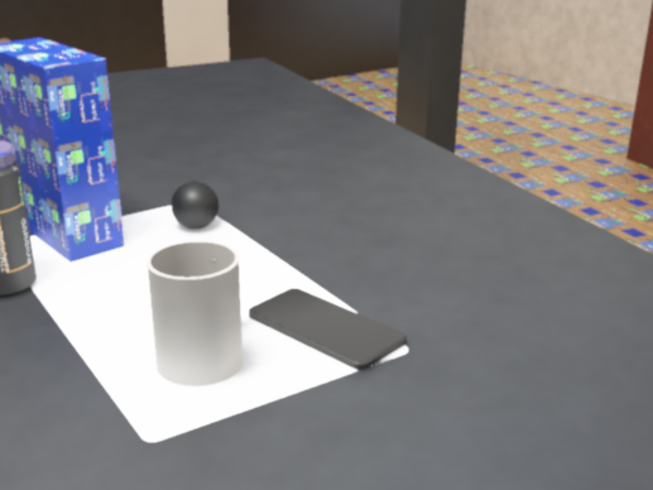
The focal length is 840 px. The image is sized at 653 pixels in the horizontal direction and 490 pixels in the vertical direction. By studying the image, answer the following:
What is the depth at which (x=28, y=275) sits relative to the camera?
83.1 centimetres

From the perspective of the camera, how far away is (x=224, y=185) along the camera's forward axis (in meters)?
1.13

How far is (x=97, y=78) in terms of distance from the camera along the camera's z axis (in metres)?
0.85

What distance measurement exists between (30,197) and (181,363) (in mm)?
377

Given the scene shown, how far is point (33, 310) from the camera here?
2.632ft

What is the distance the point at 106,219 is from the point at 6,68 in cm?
19.5

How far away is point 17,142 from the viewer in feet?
3.05

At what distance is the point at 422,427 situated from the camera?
64.2 centimetres

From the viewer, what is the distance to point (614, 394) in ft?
2.25

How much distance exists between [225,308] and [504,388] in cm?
23.6

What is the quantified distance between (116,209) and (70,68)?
0.541 feet

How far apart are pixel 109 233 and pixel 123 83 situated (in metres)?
0.84

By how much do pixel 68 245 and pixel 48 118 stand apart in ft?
0.46

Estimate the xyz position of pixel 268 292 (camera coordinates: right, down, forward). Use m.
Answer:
(-0.059, 0.048, 0.842)

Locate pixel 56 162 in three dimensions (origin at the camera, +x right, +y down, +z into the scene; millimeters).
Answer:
(-281, -86, 855)

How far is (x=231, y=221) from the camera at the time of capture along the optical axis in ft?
3.32

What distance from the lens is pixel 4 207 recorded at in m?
0.79

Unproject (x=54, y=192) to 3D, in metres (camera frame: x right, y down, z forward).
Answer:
(-0.291, -0.056, 0.880)
